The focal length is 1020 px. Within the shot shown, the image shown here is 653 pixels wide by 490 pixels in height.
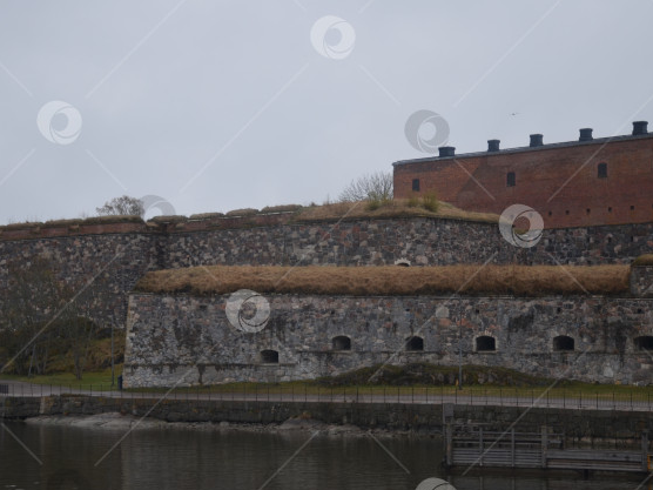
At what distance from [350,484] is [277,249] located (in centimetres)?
2303

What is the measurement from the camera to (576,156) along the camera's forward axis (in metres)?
54.3

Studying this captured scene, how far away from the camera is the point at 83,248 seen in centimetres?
5136

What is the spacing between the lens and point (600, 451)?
1002 inches

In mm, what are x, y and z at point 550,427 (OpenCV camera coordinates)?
(6327, 5149, 28874)

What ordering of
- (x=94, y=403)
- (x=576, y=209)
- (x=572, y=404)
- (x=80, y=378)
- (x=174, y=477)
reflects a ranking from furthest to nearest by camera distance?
(x=576, y=209) > (x=80, y=378) > (x=94, y=403) > (x=572, y=404) > (x=174, y=477)

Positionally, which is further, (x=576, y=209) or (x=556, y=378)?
(x=576, y=209)

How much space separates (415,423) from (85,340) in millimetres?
22090

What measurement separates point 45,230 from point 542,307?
28.2 metres

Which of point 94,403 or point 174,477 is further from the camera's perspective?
point 94,403

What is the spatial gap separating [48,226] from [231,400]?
22318mm

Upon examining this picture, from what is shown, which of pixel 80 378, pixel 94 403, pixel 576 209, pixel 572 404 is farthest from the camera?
pixel 576 209

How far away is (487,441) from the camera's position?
90.3 ft

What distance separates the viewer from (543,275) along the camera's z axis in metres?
36.9

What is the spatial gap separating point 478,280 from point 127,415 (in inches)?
535

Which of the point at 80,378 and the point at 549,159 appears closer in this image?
the point at 80,378

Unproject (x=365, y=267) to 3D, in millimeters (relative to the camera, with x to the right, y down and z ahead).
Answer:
(1581, 897, 40934)

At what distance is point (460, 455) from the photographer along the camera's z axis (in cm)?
2633

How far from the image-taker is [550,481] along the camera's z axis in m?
25.1

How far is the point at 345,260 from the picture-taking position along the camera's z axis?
146 ft

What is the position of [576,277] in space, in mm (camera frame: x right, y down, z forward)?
(8933, 1177, 36520)

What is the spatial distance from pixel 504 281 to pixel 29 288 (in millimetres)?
24679

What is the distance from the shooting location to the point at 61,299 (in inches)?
1920
